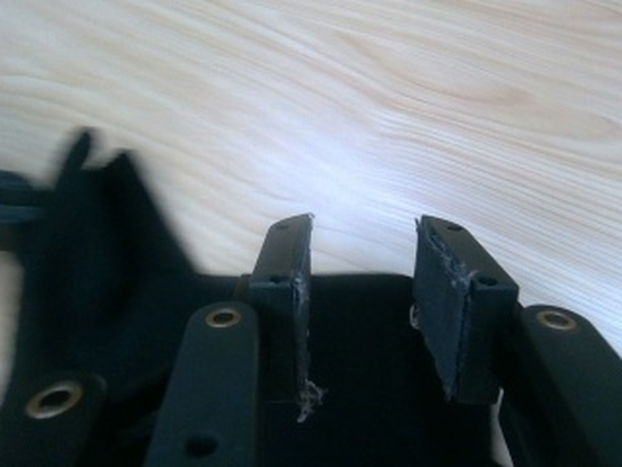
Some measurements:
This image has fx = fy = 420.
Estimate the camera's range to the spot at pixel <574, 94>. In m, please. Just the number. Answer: 0.186
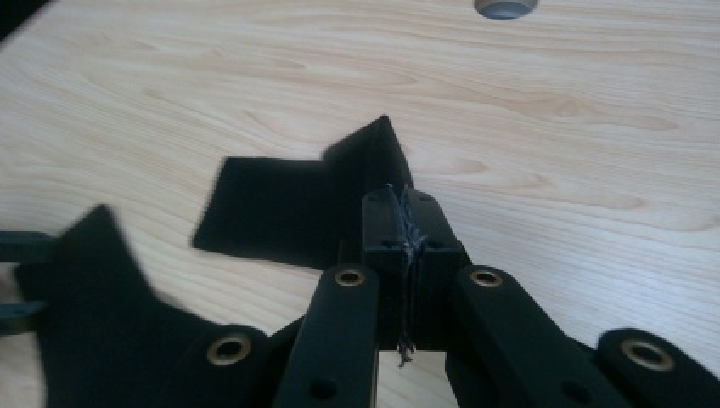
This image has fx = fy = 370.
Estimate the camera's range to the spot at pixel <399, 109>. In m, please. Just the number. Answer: 0.267
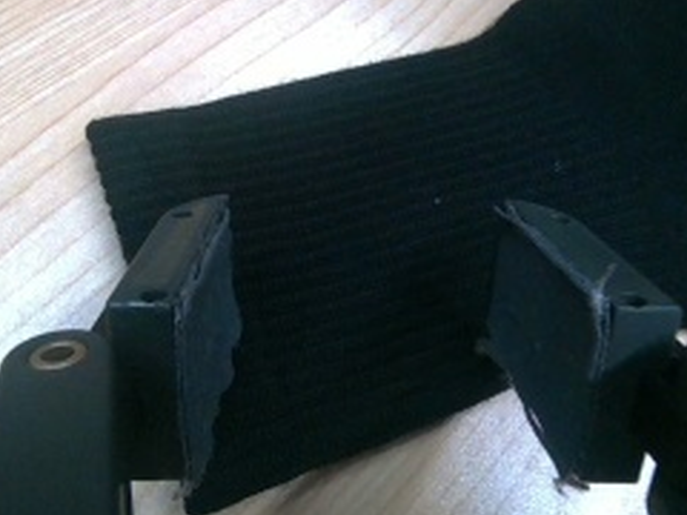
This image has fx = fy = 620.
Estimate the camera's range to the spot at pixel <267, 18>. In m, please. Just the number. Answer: 0.146
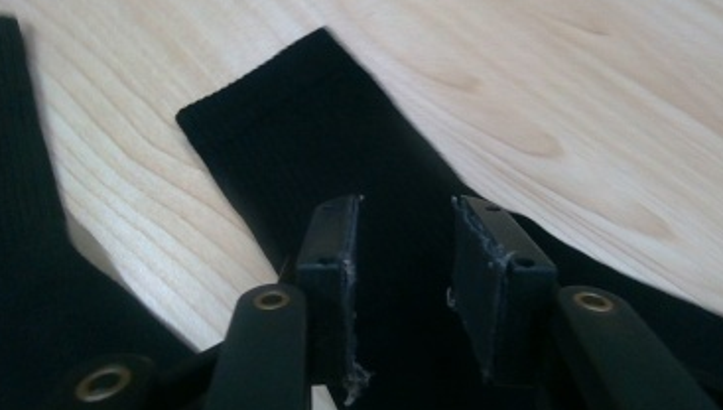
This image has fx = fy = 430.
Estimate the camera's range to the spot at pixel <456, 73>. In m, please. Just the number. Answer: 0.179
